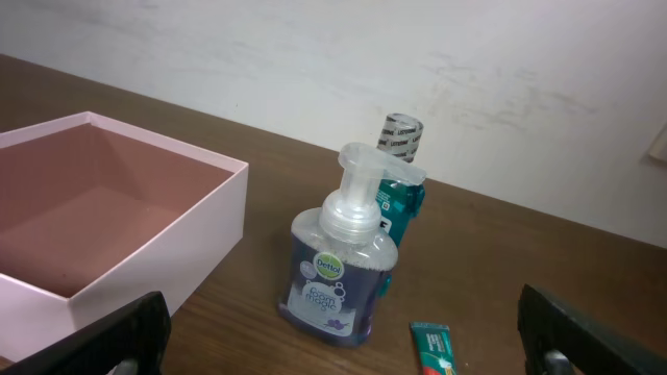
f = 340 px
(1) Could you tell me how far to the left or right the pump soap bottle is from the fingers? Tell me briefly.
Solution: Looks like 0.9 cm right.
(2) can u tell if the toothpaste tube near [429, 333] is left or right of gripper
Tell me briefly.
Solution: It's right for the toothpaste tube near [429, 333].
(3) how far do I still have to push forward to be even with the toothpaste tube near [429, 333]
Tell me briefly.
Solution: The toothpaste tube near [429, 333] is 14.6 cm ahead.
(4) Homework: in the wrist camera image, how far above or below the gripper axis is the toothpaste tube near [429, 333]? Tell me briefly.
Solution: I'd say 17.2 cm down.
